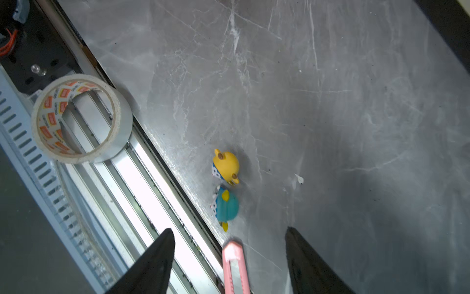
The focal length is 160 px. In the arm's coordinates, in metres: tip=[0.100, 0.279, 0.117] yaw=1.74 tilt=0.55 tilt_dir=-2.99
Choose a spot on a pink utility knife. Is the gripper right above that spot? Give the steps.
Pink utility knife: pixel (232, 252)
Where the gripper would land: (230, 206)
Gap right in the image ≈ 0.003 m
Gap up in the image ≈ -0.057 m
Image right, in the arm's axes = (cos(yaw), sin(yaw)) = (cos(1.74), sin(1.74)) = (-0.168, 0.986)
Image up, in the arm's axes = (-sin(yaw), cos(yaw)) = (-0.986, -0.168)
Move = gap right * image right + gap up * image up = 0.003 * (-0.168, 0.986) + (-0.057) * (-0.986, -0.168) = (0.056, 0.013) m
Target = tip + move = (0.100, 0.279) + (0.056, 0.013) = (0.156, 0.292) m
Length of the move = sqrt(0.056^2 + 0.013^2) = 0.057 m
Lined up (within 0.02 m)? 0.057 >= 0.02, so no
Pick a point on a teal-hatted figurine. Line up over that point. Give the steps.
Teal-hatted figurine: pixel (224, 207)
Where the gripper would land: (230, 206)
Gap right in the image ≈ -0.006 m
Gap up in the image ≈ -0.001 m
Image right, in the arm's axes = (cos(yaw), sin(yaw)) = (cos(1.74), sin(1.74)) = (-0.168, 0.986)
Image up, in the arm's axes = (-sin(yaw), cos(yaw)) = (-0.986, -0.168)
Move = gap right * image right + gap up * image up = -0.006 * (-0.168, 0.986) + (-0.001) * (-0.986, -0.168) = (0.002, -0.006) m
Target = tip + move = (0.100, 0.279) + (0.002, -0.006) = (0.102, 0.273) m
Length of the move = sqrt(0.002^2 + (-0.006)^2) = 0.006 m
Lined up to begin with (within 0.02 m)? 0.006 < 0.02, so yes
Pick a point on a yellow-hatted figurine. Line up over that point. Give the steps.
Yellow-hatted figurine: pixel (226, 165)
Where the gripper would land: (230, 206)
Gap right in the image ≈ -0.004 m
Gap up in the image ≈ 0.036 m
Image right, in the arm's axes = (cos(yaw), sin(yaw)) = (cos(1.74), sin(1.74)) = (-0.168, 0.986)
Image up, in the arm's axes = (-sin(yaw), cos(yaw)) = (-0.986, -0.168)
Move = gap right * image right + gap up * image up = -0.004 * (-0.168, 0.986) + 0.036 * (-0.986, -0.168) = (-0.035, -0.010) m
Target = tip + move = (0.100, 0.279) + (-0.035, -0.010) = (0.065, 0.269) m
Length of the move = sqrt((-0.035)^2 + (-0.010)^2) = 0.036 m
Lined up to begin with (within 0.02 m)? 0.036 >= 0.02, so no
